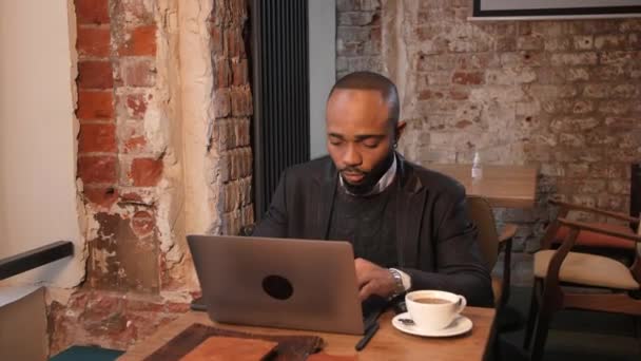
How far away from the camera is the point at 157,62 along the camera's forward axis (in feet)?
6.51

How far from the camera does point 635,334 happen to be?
3.67m

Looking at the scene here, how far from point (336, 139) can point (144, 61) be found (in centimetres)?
60

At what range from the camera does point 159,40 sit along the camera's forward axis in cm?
198

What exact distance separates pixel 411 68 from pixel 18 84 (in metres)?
3.12

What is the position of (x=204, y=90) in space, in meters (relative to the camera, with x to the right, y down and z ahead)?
(-0.32, -0.25, 2.02)

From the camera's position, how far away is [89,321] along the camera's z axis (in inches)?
84.0

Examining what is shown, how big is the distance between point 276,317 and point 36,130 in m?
1.05

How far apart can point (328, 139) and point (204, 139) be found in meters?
0.41

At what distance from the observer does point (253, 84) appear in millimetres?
2232

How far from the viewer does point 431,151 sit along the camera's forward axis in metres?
4.84

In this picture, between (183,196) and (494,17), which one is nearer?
(183,196)

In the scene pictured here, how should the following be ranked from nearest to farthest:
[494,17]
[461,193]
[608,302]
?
[461,193], [608,302], [494,17]

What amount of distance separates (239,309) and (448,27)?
363cm

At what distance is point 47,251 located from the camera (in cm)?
203

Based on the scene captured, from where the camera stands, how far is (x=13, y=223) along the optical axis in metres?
2.13

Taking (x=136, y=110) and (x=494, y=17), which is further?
(x=494, y=17)

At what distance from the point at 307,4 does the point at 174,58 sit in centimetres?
87

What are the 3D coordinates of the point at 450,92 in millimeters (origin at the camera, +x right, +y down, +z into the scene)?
(842, -569, 4762)

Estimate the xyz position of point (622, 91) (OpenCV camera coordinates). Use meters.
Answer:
(1.84, -0.54, 4.50)

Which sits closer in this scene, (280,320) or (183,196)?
(280,320)

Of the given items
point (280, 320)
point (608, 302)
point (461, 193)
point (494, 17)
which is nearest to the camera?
point (280, 320)

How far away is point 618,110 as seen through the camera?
452cm
